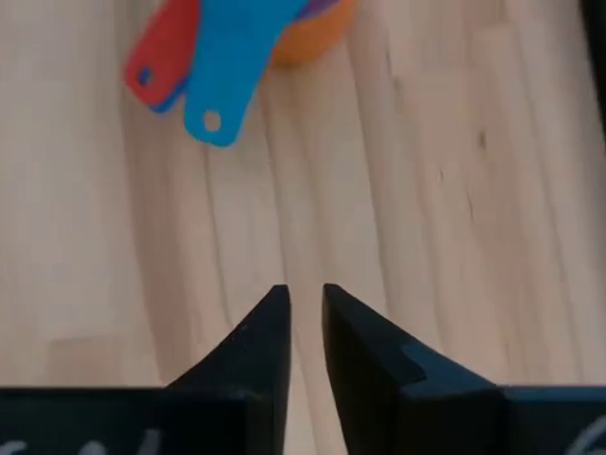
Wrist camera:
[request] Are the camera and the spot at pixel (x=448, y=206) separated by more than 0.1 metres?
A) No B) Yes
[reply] B) Yes
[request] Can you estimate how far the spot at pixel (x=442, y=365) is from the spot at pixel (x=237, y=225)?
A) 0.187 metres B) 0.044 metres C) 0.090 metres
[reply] A) 0.187 metres
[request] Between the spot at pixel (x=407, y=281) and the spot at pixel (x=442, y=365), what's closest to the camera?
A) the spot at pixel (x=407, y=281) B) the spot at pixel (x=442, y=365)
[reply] B) the spot at pixel (x=442, y=365)
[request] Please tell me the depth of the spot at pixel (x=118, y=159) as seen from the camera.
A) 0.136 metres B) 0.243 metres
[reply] B) 0.243 metres
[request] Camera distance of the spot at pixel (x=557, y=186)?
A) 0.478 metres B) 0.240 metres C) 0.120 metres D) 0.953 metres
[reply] B) 0.240 metres
